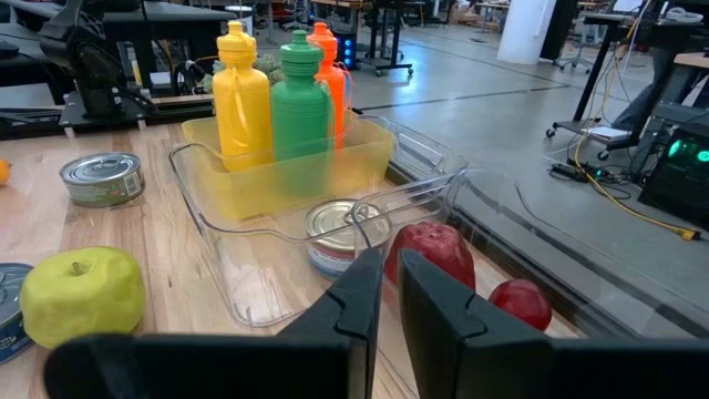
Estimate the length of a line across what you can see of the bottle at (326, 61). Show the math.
Physical size ~ 15.0 cm
Opposite edges: (317, 22), (343, 130)
Size in pixels = sqrt((343 - 317)**2 + (130 - 22)**2) = 111 px
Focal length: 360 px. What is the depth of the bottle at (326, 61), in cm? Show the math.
Distance from the camera = focal length * physical size / size in pixels = 360 * 15.0 / 111 = 48.6 cm
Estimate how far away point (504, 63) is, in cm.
593.8
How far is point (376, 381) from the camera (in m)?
0.266
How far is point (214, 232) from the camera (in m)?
0.406
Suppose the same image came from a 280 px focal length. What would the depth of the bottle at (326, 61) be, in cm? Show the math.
Distance from the camera = focal length * physical size / size in pixels = 280 * 15.0 / 111 = 37.8 cm
